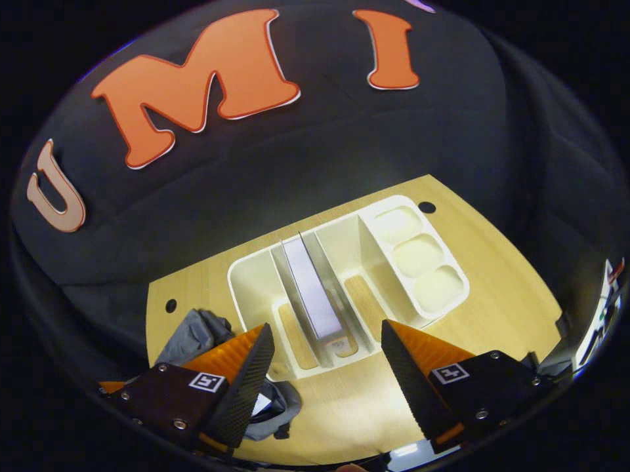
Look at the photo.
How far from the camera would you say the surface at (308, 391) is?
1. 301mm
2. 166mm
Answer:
1.
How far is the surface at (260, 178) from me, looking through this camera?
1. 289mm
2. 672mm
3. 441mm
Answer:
3.
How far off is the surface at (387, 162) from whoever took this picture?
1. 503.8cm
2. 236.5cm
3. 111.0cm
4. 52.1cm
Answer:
4.
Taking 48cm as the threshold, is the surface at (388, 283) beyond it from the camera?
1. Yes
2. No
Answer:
2.
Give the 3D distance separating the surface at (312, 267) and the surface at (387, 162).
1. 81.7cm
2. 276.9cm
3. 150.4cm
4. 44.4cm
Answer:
4.
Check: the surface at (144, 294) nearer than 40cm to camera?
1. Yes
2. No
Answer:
2.
